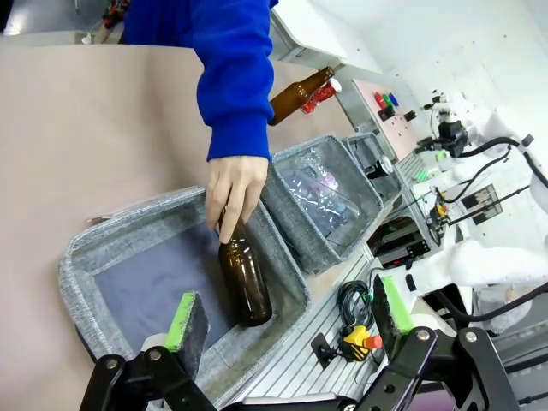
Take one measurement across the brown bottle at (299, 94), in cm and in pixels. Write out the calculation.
Physical size: about 5.1 cm
Edge pixels: (291, 83), (305, 102)
Apparent size = sqrt((305 - 291)^2 + (102 - 83)^2) = 24 px
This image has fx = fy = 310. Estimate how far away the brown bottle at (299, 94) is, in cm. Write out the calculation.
Depth = focal length * physical size / apparent size = 310 * 5.1 / 24 = 65.9 cm
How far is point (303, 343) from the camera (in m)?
0.699
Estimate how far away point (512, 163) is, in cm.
252.5
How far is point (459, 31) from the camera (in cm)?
250.6
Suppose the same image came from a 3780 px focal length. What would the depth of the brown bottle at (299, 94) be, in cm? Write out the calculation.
Depth = focal length * physical size / apparent size = 3780 * 5.1 / 24 = 803.2 cm
